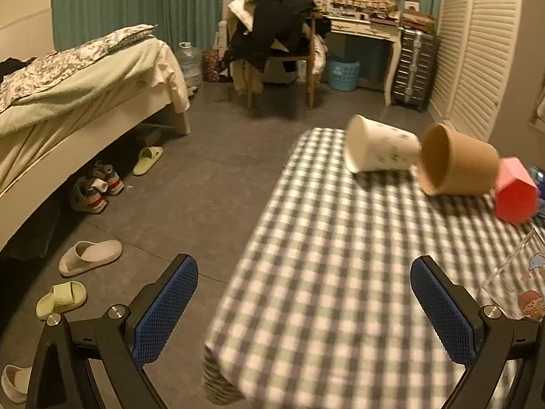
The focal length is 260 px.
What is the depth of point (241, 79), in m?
1.790
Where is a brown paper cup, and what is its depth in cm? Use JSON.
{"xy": [457, 163], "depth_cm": 25.5}
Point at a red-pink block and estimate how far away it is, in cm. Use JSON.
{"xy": [515, 192], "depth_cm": 24.6}
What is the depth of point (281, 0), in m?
1.198
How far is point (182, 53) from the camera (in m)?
2.100
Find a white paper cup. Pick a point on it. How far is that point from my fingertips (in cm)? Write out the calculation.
Where the fingertips would meet: at (303, 250), depth ≈ 13.1 cm
White paper cup: at (375, 146), depth ≈ 29.5 cm
Forward = object depth - fingertip depth = 29.5 - 13.1 = 16.4 cm
Right of the fingertips ≈ 8.4 cm
Down from the fingertips ≈ -7.7 cm
Straight-line distance = √(forward² + right² + down²) = √(16.4² + 8.4² + (-7.7)²) = 20.0 cm
